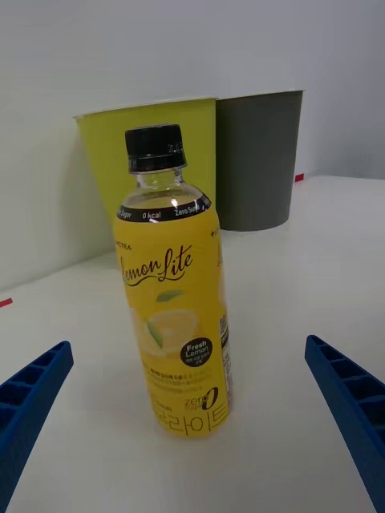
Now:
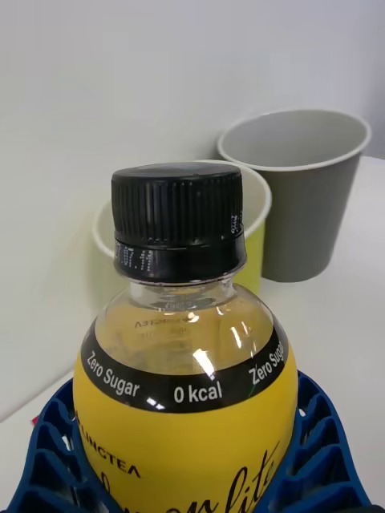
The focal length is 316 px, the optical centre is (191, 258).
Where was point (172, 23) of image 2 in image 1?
[154, 0]
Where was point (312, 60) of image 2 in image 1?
[268, 71]
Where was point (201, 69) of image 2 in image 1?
[175, 42]
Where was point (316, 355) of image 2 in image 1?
[268, 263]
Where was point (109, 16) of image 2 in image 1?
out of view
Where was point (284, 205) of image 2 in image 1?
[237, 133]
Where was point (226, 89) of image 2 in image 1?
[196, 66]
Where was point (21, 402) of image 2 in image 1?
out of view
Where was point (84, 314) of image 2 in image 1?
[51, 223]
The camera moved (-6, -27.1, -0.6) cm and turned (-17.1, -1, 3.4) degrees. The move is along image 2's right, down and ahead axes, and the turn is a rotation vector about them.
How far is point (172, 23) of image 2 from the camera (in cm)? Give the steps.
Same point in image 1: (154, 0)
Lens distortion: small
With the camera's turn undone = (154, 0) rotated by (17.1, 1, -3.4) degrees = (121, -211)
Parallax in y = -211 - 23 = -234 px
Pixels from centre = -211 - 258 = -469 px
Depth = (focal length * move down - pixels from centre * move ahead) / parallax = (316 * (-27.1) - (-469) * (-0.6)) / (-234) = (-8563.6 - 281.4) / (-234) = -8845 / (-234) = 37.8 cm
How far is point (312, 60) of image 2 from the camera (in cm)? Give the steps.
Same point in image 1: (268, 71)
Lens distortion: small
With the camera's turn undone = (268, 71) rotated by (17.1, 1, -3.4) degrees = (279, -97)
Parallax in y = -97 - 60 = -157 px
Pixels from centre = -97 - 258 = -355 px
Depth = (focal length * move down - pixels from centre * move ahead) / parallax = (316 * (-27.1) - (-355) * (-0.6)) / (-157) = (-8563.6 - 213) / (-157) = -8776.6 / (-157) = 55.9 cm
